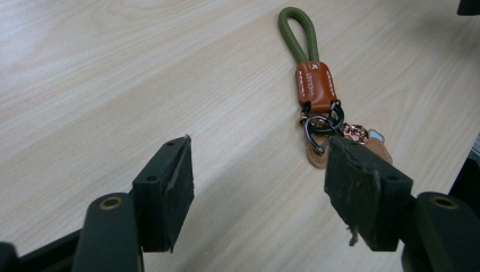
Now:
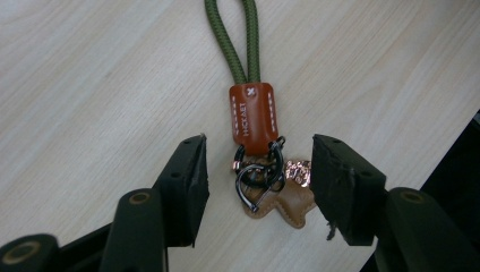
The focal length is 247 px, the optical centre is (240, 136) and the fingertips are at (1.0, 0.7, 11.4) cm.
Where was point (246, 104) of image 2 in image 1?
[312, 74]
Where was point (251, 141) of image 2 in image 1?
[317, 98]
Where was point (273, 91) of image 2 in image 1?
[330, 71]
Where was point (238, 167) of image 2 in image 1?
[306, 117]
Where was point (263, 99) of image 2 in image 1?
[323, 74]
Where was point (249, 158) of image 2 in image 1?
[313, 114]
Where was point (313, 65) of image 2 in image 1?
[353, 68]
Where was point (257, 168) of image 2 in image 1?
[321, 118]
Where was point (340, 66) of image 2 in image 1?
[373, 72]
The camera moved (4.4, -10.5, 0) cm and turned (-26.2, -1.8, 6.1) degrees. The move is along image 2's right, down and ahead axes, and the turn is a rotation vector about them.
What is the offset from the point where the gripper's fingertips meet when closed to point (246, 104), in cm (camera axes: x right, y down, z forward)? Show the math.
Same point in image 1: (312, 74)
Lens distortion: small
Corrected for the turn = (312, 74) rotated by (26.2, 1.8, -6.1) degrees = (326, -86)
Parallax in y = -86 - 104 = -190 px
Pixels from centre = -86 - 136 = -222 px
Depth = (focal length × move down - pixels from centre × move ahead) / parallax = (247 × (-10.5) - (-222) × 0) / (-190) = (-2593.5 - 0) / (-190) = -2593.5 / (-190) = 13.7 cm
Right of the camera = (x - centre x) × depth / focal length = (246 - 240) × 13.7 / 247 = 0.3 cm
Down from the camera = (y - centre y) × depth / focal length = (104 - 136) × 13.7 / 247 = -1.8 cm
Offset = (right, down, depth) - fingertips = (0.3, -1.8, 13.7) - (1.0, 0.7, 11.4) = (-0.7, -2.5, 2.3) cm
Between the fingers? no
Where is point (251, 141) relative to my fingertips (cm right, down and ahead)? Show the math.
Same point in image 1: (317, 98)
Lens distortion: small
Corrected for the turn = (317, 98) rotated by (26.2, 1.8, -6.1) degrees = (331, -49)
Parallax in y = -49 - 141 = -190 px
Pixels from centre = -49 - 136 = -185 px
Depth = (focal length × move down - pixels from centre × move ahead) / parallax = (247 × (-10.5) - (-185) × 0) / (-190) = (-2593.5 - 0) / (-190) = -2593.5 / (-190) = 13.7 cm
Right of the camera = (x - centre x) × depth / focal length = (251 - 240) × 13.7 / 247 = 0.6 cm
Down from the camera = (y - centre y) × depth / focal length = (141 - 136) × 13.7 / 247 = 0.3 cm
Offset = (right, down, depth) - fingertips = (0.6, 0.3, 13.7) - (1.0, 0.7, 11.4) = (-0.4, -0.4, 2.3) cm
Between the fingers? no
